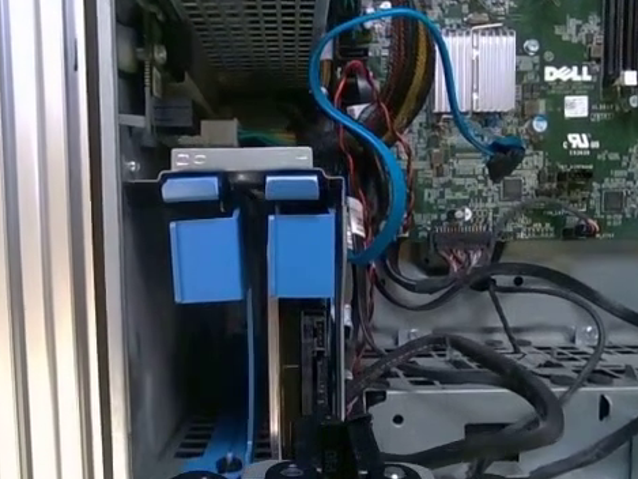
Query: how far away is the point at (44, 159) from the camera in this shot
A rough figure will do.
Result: 317 millimetres
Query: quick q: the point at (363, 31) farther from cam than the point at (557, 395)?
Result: Yep
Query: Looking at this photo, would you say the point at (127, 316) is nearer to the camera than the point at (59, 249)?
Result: Yep
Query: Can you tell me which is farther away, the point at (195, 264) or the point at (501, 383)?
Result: The point at (501, 383)
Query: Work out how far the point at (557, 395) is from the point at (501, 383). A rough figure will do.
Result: 25 millimetres
